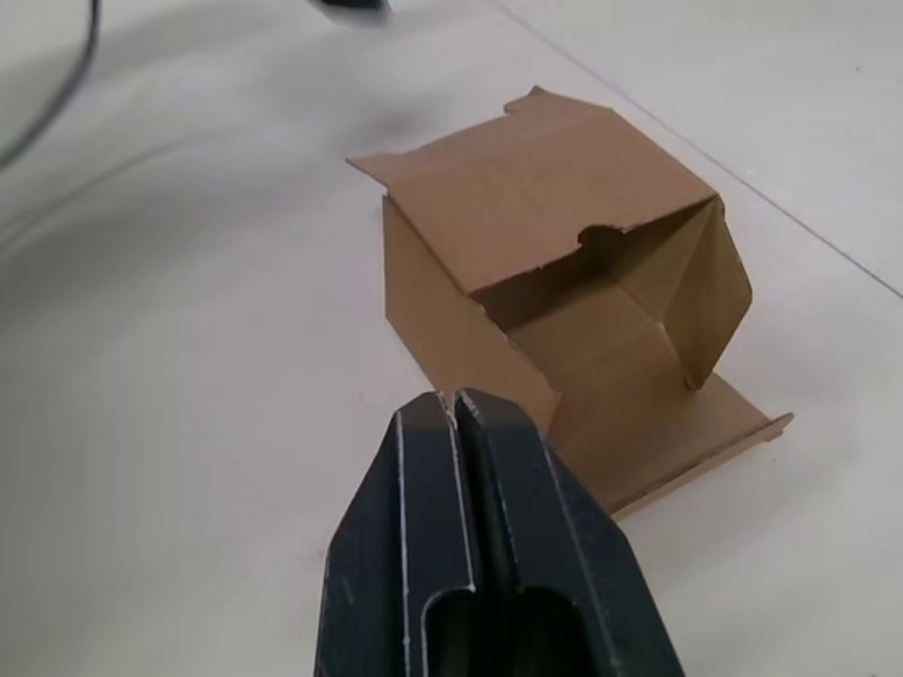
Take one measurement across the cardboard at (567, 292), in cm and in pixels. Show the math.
True size ~ 16.7 cm
Opposite edges: (499, 119), (649, 499)
Size in the image = sqrt((649 - 499)**2 + (499 - 119)**2) = 409 px
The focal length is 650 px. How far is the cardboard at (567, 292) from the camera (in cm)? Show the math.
Distance from the camera = focal length * true size / size in the image = 650 * 16.7 / 409 = 26.5 cm
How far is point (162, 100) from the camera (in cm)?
40.8
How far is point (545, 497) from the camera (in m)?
0.068
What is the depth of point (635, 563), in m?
0.064
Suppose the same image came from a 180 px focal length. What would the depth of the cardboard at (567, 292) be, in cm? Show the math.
Distance from the camera = focal length * true size / size in the image = 180 * 16.7 / 409 = 7.3 cm
